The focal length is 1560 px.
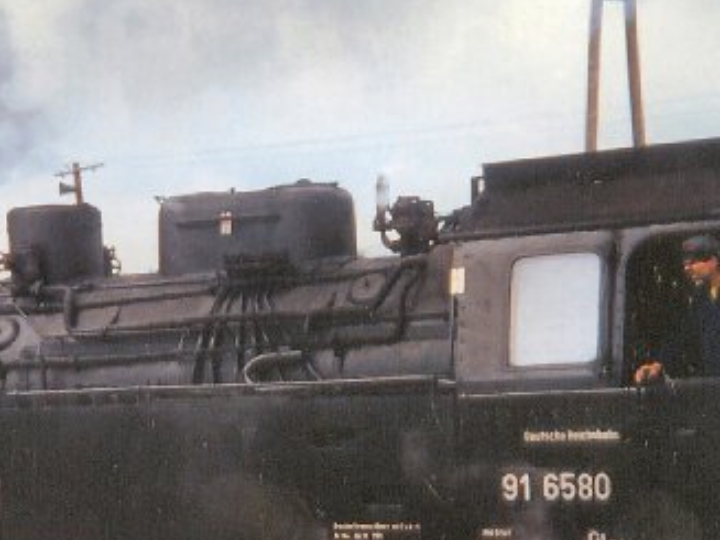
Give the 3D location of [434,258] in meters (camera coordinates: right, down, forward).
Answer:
(0.40, -0.06, 8.49)

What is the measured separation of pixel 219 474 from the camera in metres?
7.96

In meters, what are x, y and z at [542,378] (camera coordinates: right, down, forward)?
(0.84, 0.50, 7.30)

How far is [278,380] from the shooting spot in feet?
28.2

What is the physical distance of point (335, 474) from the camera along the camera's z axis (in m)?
7.67

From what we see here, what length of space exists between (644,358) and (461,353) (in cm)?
85

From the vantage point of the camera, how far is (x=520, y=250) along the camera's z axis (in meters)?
7.44

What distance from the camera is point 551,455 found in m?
7.21

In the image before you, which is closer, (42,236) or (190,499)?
(190,499)

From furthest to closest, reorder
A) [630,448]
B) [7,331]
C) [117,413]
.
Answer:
[7,331] > [117,413] > [630,448]

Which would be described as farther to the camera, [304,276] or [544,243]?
[304,276]

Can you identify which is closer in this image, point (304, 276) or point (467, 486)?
point (467, 486)

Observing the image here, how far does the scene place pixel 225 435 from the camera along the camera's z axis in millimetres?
7987

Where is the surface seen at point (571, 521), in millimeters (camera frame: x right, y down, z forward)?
(958, 1142, 7146)

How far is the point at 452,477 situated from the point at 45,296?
378cm

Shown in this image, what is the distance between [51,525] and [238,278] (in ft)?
6.10

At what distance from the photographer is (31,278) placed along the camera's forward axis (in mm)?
10251

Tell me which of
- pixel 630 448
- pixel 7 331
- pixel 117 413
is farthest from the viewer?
pixel 7 331

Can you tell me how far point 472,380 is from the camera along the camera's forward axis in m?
7.45

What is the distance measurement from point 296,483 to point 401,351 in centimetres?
101

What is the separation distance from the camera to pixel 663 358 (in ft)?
24.1

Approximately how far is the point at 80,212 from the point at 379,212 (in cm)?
264

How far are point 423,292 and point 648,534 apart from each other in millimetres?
2010
